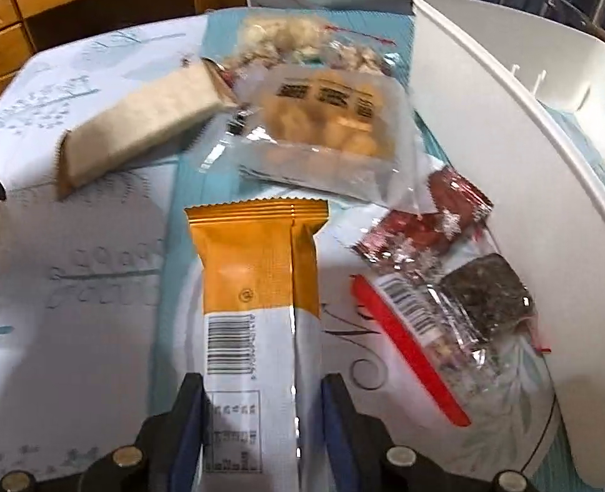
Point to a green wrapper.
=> I'd need a view that shows the green wrapper, and this one doesn't.
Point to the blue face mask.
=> I don't see any blue face mask in this image.
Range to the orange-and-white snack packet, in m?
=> In this image, the depth of the orange-and-white snack packet is roughly 0.104 m.
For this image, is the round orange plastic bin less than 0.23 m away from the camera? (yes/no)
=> This image doesn't seem to have a round orange plastic bin in it.
